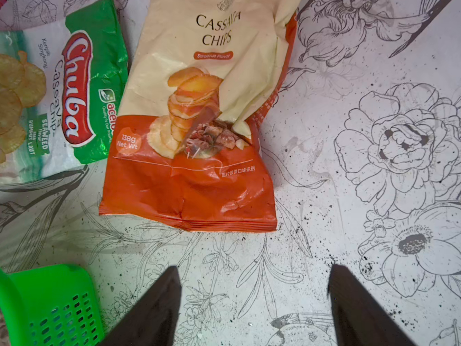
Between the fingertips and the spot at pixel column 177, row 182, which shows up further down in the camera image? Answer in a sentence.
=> In the camera image, the fingertips appear further down.
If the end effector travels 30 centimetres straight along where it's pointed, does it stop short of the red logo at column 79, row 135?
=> No
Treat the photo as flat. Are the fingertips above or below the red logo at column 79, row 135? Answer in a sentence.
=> The fingertips appear below the red logo at column 79, row 135 in the photo.
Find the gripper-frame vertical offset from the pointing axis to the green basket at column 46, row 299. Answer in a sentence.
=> Seen from the wrist camera, the green basket sits off the gripper axis vertically, at 14 centimetres down.
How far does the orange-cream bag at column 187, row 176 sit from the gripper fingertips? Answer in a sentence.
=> The orange-cream bag sits 15 centimetres from the gripper's fingertips.
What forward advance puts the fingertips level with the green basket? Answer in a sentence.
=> The axial distance from the jaws to the green basket is 8 centimetres.
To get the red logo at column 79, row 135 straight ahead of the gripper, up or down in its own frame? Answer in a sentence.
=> To aim directly at the red logo at column 79, row 135, the end effector must shift, in its own frame, down.
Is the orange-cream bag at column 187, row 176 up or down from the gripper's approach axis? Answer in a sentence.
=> In the gripper frame, the vertical direction toward the orange-cream bag at column 187, row 176 is down.
